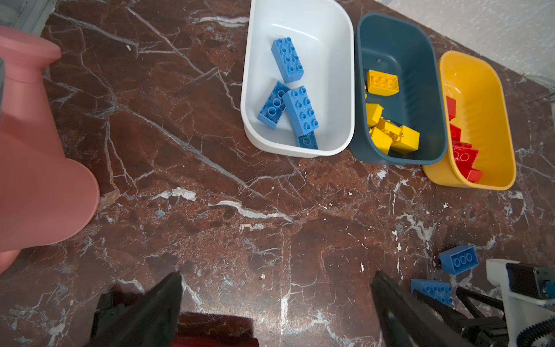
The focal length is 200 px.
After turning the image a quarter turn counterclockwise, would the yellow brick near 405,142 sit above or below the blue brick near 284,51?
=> above
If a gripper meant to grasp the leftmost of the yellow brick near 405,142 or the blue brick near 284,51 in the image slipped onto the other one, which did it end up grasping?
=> the yellow brick
